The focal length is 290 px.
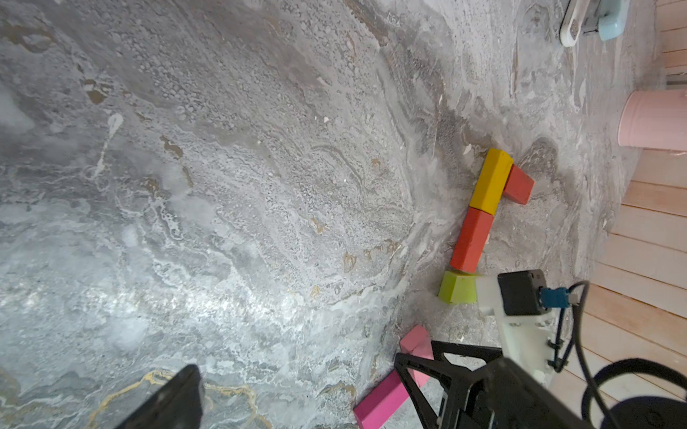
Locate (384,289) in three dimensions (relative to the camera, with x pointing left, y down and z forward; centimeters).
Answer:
(-3.6, 6.2, 25.9)

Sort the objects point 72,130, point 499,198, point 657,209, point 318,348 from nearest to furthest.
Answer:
point 72,130 < point 318,348 < point 499,198 < point 657,209

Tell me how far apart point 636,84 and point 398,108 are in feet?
1.864

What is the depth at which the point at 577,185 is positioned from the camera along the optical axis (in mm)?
457

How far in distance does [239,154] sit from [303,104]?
47 millimetres

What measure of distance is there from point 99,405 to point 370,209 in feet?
0.623

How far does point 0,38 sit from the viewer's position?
0.350 ft

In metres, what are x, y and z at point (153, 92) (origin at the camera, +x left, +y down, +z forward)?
(0.087, -0.053, 0.135)

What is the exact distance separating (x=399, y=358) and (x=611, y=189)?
22.95 inches

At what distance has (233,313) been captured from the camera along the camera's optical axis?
18.5 cm

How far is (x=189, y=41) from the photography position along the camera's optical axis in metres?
0.137

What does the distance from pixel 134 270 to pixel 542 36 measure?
40.0 centimetres

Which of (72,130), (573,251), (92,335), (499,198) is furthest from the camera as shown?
(573,251)

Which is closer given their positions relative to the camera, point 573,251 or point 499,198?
point 499,198

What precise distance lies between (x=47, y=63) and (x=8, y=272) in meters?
0.082

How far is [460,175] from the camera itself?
280 mm

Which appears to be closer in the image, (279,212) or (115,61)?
(115,61)

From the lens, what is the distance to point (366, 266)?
0.786ft

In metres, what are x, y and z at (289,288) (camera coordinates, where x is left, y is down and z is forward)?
(0.037, 0.048, 0.204)

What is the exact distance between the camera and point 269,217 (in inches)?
7.19

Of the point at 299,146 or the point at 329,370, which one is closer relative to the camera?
the point at 299,146

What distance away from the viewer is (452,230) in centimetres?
29.6

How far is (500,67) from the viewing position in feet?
0.896
